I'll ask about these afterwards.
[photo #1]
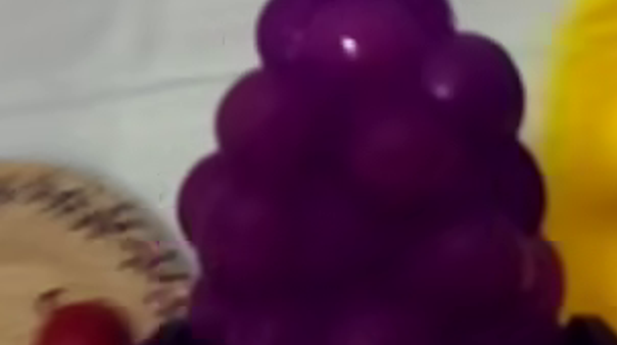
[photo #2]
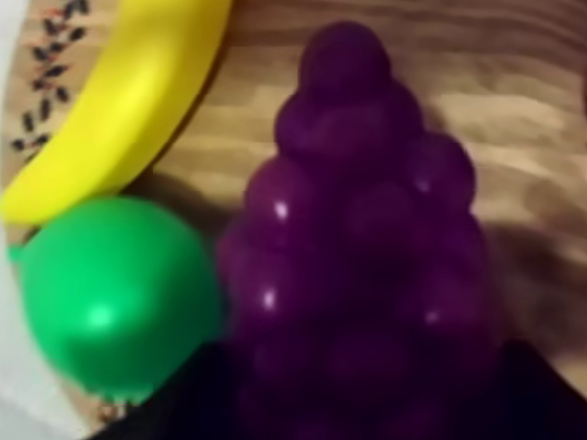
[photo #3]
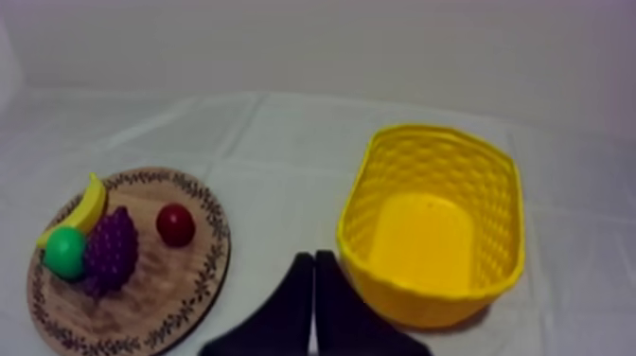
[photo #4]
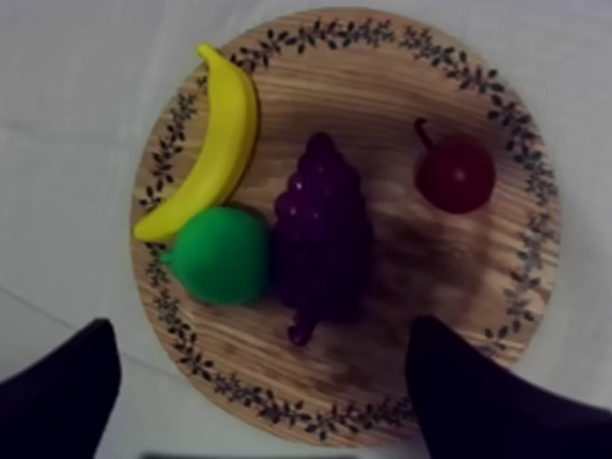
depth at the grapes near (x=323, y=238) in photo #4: 28 cm
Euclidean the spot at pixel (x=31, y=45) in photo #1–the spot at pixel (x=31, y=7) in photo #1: 3 cm
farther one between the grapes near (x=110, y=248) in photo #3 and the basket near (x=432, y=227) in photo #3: the basket
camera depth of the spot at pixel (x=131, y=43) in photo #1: 43 cm
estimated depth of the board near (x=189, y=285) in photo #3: 39 cm
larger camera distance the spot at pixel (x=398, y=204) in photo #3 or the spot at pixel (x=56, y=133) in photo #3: the spot at pixel (x=56, y=133) in photo #3
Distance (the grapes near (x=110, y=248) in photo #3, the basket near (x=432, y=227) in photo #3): 40 cm
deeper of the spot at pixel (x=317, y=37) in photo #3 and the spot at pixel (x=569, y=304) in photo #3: the spot at pixel (x=317, y=37) in photo #3
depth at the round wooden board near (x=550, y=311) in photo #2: 16 cm
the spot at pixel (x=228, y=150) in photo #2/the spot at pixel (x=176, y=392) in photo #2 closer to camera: the spot at pixel (x=176, y=392) in photo #2
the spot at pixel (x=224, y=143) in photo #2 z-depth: 19 cm
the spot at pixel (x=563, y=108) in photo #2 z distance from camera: 15 cm
